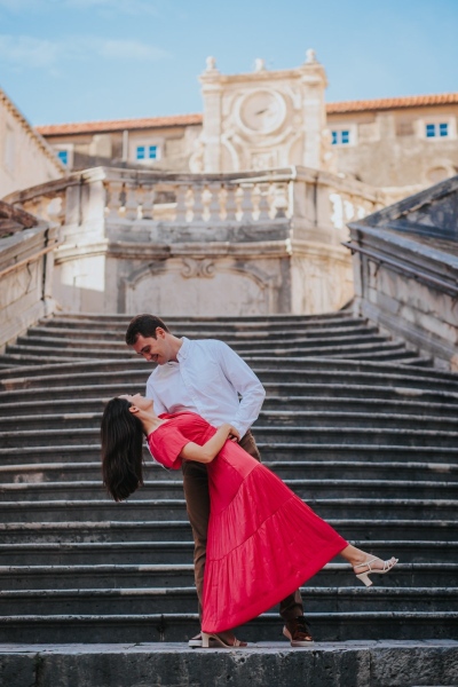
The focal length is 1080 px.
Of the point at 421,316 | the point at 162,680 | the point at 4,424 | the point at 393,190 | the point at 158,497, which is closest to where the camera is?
the point at 162,680

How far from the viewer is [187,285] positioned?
54.7 feet

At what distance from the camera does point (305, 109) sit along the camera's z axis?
35.0 meters

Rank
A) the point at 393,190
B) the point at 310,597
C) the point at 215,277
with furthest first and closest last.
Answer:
the point at 393,190
the point at 215,277
the point at 310,597

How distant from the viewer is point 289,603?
4566mm

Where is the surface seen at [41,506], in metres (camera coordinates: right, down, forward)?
(-1.21, 1.06, 6.98)

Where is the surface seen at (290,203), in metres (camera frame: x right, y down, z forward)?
(0.97, -2.21, 17.00)

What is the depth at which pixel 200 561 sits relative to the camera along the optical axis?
4.65 metres

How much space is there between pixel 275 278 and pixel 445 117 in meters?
29.7

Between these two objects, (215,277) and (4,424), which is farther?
(215,277)

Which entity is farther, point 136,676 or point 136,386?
point 136,386

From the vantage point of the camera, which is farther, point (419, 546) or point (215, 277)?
point (215, 277)

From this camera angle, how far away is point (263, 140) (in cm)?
3572

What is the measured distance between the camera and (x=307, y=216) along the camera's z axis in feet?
56.3

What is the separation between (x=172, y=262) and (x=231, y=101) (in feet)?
67.8

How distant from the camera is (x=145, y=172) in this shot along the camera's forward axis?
16609 mm

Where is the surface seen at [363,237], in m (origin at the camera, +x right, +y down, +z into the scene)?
(1.58, -1.24, 12.66)

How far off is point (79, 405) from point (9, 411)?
642mm

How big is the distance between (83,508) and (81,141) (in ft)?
131

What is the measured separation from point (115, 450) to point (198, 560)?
1.99 feet

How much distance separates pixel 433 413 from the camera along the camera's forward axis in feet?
29.1

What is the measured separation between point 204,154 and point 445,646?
3225 centimetres

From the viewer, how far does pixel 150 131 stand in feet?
147
